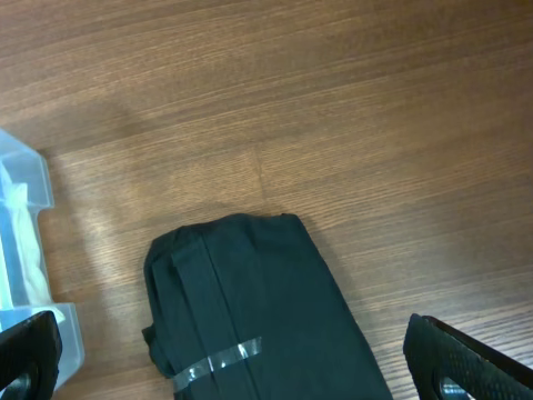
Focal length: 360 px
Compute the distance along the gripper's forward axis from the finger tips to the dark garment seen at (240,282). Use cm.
18.3 cm

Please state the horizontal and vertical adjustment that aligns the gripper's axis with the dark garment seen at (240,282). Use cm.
left 0.2 cm, down 12.5 cm

